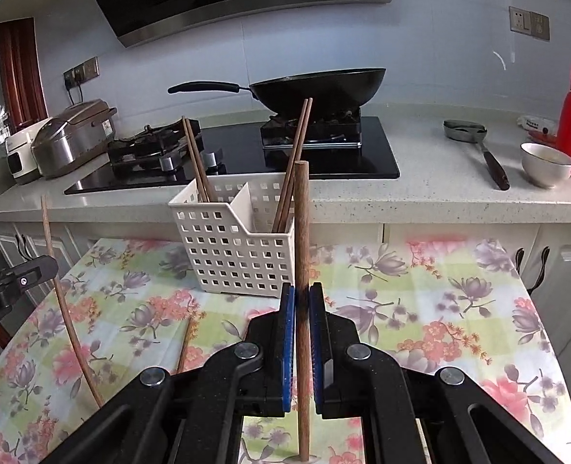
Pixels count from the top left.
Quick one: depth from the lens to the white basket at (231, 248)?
0.358 metres

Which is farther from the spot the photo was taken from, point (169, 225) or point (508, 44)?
Point (508, 44)

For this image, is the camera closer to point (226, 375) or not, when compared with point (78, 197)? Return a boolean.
True

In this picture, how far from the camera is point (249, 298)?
0.403 metres

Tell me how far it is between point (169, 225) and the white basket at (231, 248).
0.226 metres

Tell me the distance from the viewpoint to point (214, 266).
0.384 metres

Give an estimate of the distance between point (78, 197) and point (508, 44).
1.326 metres

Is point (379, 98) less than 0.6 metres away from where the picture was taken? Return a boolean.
False

